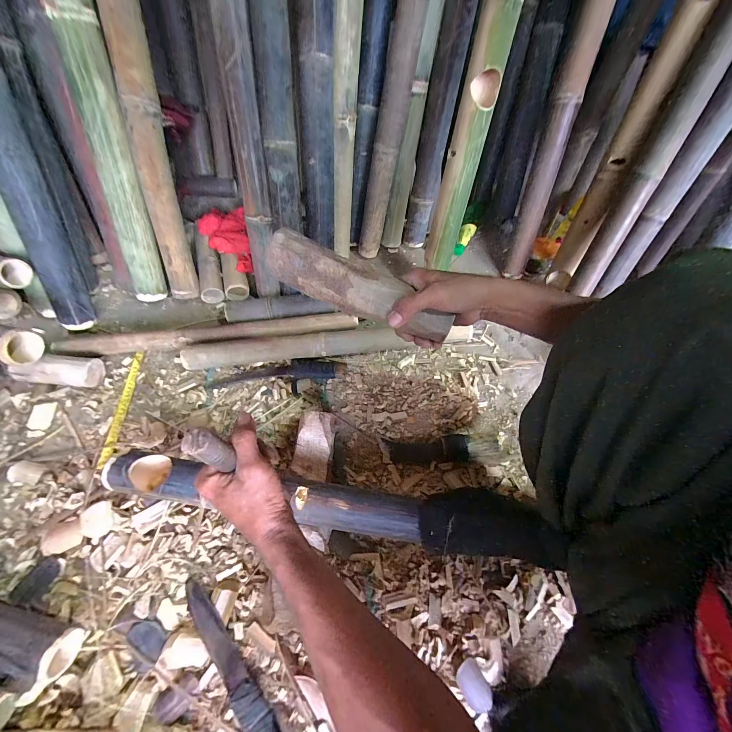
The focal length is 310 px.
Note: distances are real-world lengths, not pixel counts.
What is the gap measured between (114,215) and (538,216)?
0.996 meters

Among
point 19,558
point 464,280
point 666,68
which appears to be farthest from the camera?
point 666,68

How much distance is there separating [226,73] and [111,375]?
24.70 inches

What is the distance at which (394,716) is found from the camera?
0.208 meters

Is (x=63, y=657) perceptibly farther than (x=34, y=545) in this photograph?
No

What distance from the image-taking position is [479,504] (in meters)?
0.482

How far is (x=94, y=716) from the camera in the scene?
1.337ft

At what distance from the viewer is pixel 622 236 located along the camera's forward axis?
0.641 m

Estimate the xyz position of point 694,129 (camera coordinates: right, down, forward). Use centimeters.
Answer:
(58.2, -42.0, 54.5)

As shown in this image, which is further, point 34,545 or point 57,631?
point 34,545

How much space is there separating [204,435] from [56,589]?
1.593 ft

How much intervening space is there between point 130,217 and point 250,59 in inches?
15.25

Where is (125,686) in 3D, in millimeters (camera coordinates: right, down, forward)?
(-331, 440, 422)

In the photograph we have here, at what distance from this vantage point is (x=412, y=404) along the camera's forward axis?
2.247 ft

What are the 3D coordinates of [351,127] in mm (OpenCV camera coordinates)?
(-31, -524, 677)

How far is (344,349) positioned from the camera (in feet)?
2.307

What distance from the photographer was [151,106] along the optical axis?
0.571 m

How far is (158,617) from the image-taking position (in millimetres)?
466

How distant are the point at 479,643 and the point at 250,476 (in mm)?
460

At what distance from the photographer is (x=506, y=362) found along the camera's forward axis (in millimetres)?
739

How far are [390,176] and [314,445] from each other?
2.154 feet

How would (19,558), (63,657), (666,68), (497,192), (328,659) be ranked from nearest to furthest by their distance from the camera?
(328,659) < (63,657) < (19,558) < (666,68) < (497,192)

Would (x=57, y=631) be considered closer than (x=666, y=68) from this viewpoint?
Yes
